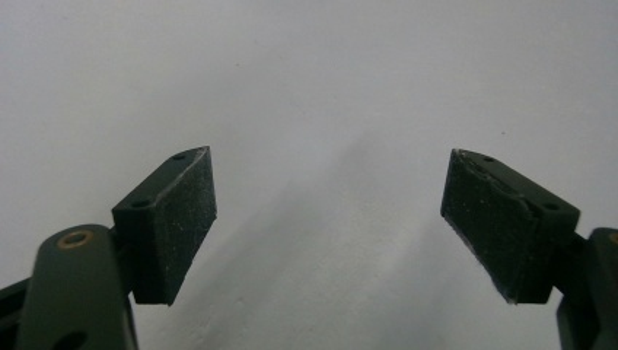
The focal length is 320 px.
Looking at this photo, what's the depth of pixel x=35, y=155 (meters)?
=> approx. 0.145 m
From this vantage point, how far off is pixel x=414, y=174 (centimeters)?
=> approx. 15.4 cm
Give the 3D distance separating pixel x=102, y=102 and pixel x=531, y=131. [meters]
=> approx. 0.223 m
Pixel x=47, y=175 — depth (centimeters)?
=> approx. 14.2 cm
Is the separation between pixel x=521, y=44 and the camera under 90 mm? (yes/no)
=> no
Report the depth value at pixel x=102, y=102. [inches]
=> approx. 6.2 in
